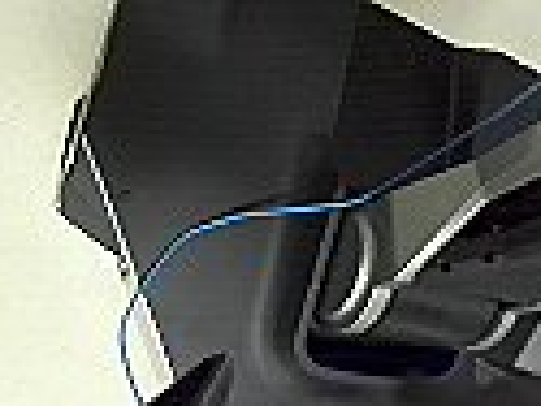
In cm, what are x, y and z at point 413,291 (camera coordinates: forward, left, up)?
(32.9, -12.2, -7.6)

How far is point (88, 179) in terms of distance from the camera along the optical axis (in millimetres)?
337

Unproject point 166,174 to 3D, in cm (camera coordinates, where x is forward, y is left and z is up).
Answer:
(35.2, 9.2, 2.5)

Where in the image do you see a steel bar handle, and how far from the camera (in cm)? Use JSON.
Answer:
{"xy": [365, 265], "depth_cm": 32.8}

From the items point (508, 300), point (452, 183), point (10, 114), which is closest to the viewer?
point (452, 183)

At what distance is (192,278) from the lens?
350 mm

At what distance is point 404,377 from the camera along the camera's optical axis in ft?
1.300

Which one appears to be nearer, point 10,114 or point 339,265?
point 339,265

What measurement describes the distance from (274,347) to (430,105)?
1.202 ft

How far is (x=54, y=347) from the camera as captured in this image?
633 mm

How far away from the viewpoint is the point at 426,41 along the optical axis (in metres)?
0.510

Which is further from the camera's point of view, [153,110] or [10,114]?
[10,114]

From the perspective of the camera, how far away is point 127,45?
1.147ft

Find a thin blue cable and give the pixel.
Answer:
(248, 218)

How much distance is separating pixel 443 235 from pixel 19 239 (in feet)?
1.966

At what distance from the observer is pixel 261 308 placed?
0.363 metres

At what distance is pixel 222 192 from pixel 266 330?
0.438ft

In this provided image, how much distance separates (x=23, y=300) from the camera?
616mm

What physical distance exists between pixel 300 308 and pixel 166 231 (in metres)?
0.139
